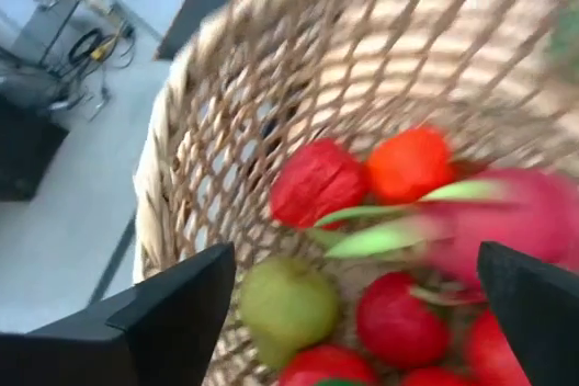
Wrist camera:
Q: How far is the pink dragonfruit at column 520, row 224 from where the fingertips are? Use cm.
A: 14.5 centimeters
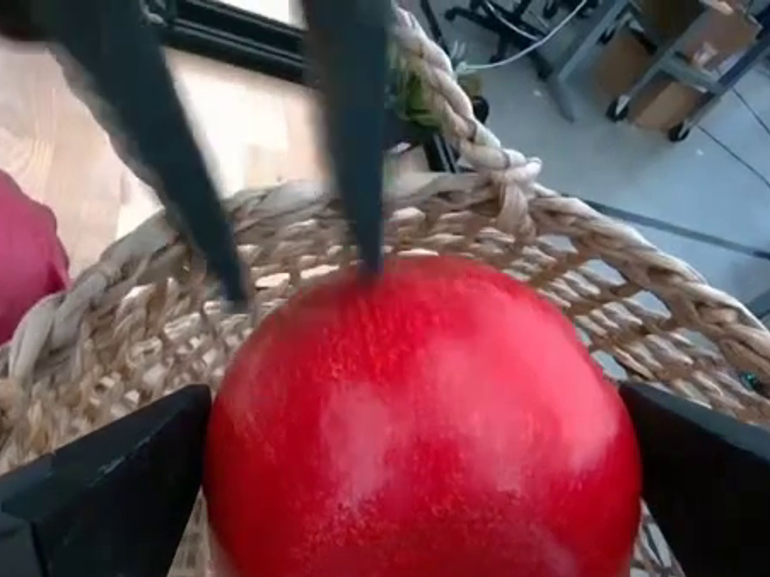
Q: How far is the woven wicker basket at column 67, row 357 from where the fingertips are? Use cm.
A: 8.6 centimeters
